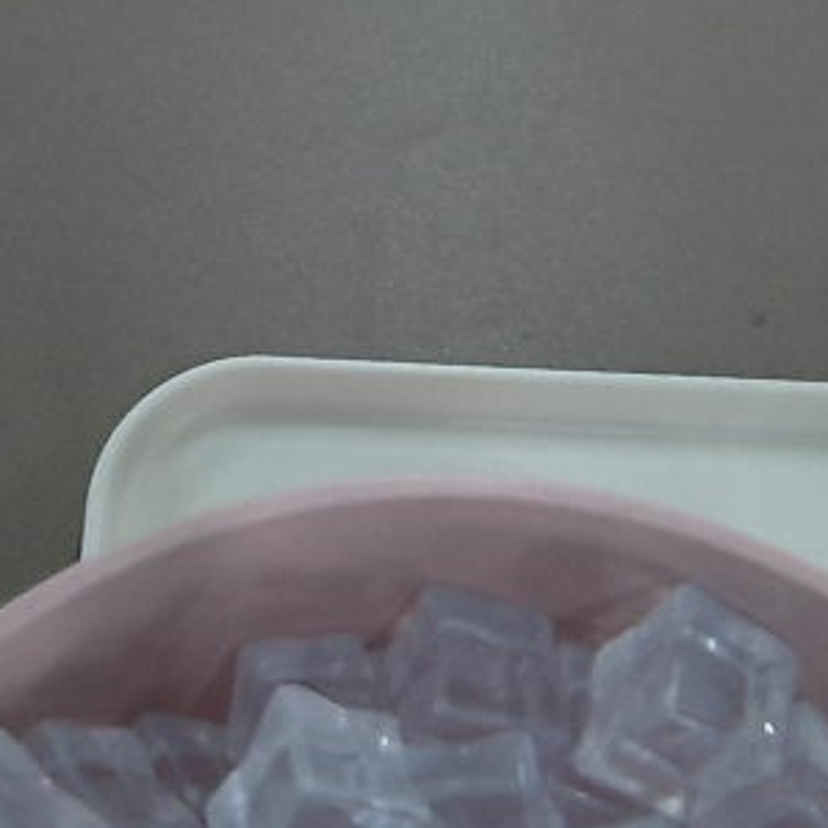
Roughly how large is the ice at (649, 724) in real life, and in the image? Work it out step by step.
Real span ≈ 3.1 cm
Opposite edges: (591, 777), (757, 630)
Span in the image = √((757 − 591)² + (777 − 630)²) = 222 px
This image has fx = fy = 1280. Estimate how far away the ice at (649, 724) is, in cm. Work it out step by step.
Depth = focal length × real span ÷ span in the image = 1280 × 3.1 ÷ 222 = 17.9 cm
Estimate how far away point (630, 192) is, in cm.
31.1
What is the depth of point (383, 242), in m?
0.302
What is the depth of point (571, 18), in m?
0.331
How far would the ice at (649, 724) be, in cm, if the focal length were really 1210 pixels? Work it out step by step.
Depth = focal length × real span ÷ span in the image = 1210 × 3.1 ÷ 222 = 16.9 cm
